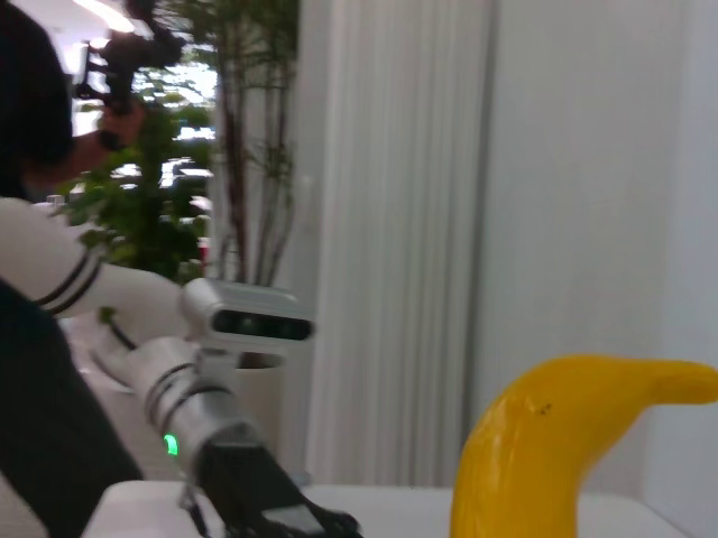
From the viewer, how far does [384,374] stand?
1508 mm

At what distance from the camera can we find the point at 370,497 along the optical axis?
72.1 cm
